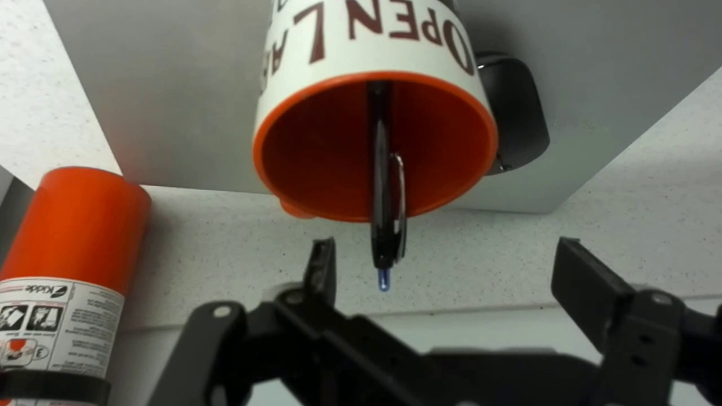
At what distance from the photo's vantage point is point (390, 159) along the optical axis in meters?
0.163

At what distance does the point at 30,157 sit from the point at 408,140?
0.302 m

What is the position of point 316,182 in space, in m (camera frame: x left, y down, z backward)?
(0.018, -0.008, -0.168)

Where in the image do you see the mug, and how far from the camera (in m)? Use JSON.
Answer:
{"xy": [366, 56], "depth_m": 0.113}

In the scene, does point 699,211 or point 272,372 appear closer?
point 272,372

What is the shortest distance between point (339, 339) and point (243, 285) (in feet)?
0.952

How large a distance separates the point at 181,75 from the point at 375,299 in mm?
222

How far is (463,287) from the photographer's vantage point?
0.348 metres

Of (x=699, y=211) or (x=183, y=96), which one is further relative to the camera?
(x=699, y=211)

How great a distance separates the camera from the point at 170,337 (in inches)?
13.64

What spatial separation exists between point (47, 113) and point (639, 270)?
1.528 ft

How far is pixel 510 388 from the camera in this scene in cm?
8.5

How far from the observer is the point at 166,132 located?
0.267 m

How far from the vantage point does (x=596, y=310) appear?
131 millimetres

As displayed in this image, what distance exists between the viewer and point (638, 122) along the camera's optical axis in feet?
0.914

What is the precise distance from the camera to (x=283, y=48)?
5.20 inches

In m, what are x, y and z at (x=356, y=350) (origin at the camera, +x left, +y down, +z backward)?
(0.001, 0.031, -0.088)
